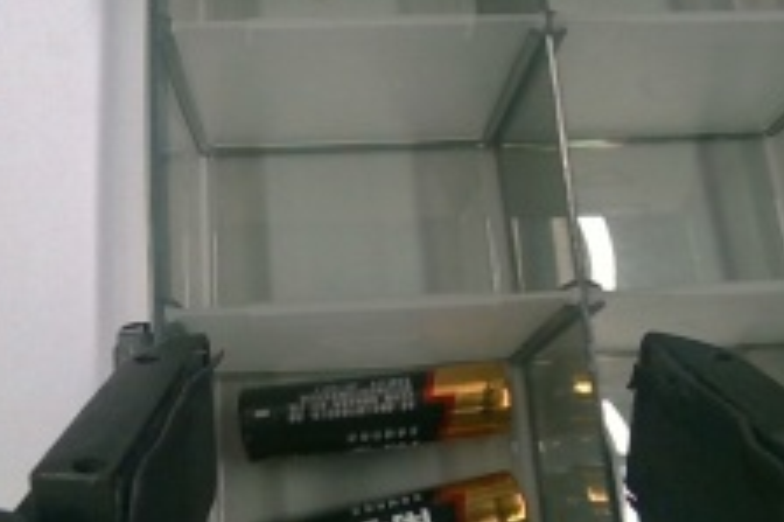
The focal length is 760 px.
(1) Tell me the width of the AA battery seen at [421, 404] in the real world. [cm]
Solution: About 1.3 cm
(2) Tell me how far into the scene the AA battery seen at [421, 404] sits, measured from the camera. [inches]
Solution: About 5.4 in
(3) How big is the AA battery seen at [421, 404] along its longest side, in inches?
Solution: About 1.9 in
